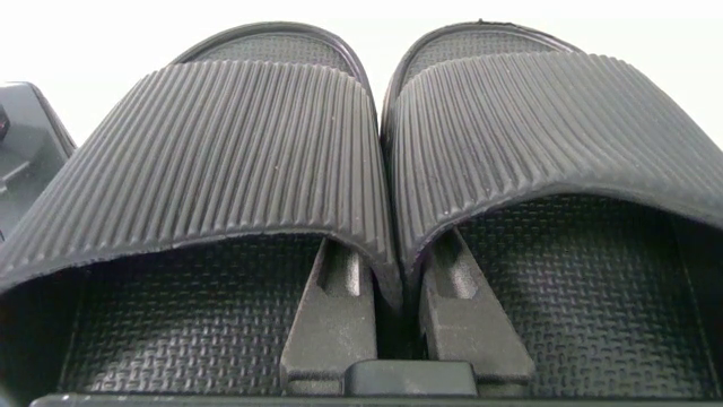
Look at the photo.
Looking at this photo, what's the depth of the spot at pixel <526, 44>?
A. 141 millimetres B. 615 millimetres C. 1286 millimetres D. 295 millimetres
A.
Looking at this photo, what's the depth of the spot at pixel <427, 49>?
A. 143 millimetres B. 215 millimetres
A.
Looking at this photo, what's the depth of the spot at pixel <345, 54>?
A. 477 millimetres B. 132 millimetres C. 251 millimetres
B.
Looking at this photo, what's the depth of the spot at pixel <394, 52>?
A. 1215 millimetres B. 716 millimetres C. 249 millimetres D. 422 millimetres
D.
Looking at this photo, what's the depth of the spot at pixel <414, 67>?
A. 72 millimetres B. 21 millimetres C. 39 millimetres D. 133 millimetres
D.
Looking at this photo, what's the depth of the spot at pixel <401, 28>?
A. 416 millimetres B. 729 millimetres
A.
